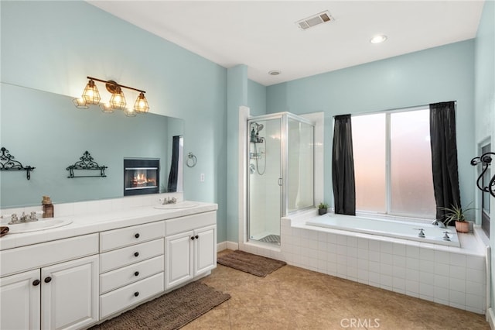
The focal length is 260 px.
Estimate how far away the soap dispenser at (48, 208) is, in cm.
209.0
